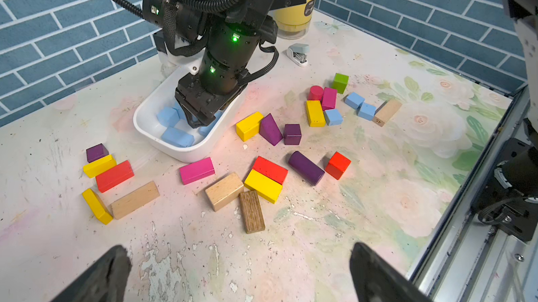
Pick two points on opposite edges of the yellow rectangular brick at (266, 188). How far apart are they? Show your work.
Physical size ≈ 5.9 cm
Edges: (247, 177), (279, 195)
Size in pixels = sqrt((279 - 247)^2 + (195 - 177)^2) = 37 px
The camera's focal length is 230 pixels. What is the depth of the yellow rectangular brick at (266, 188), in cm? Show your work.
Distance from the camera = focal length * physical size / size in pixels = 230 * 5.9 / 37 = 36.7 cm
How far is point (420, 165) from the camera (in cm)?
41.6
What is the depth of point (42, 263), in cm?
33.7
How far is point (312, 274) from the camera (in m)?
0.320
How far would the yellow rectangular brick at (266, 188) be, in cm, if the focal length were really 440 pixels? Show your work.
Distance from the camera = focal length * physical size / size in pixels = 440 * 5.9 / 37 = 70.2 cm
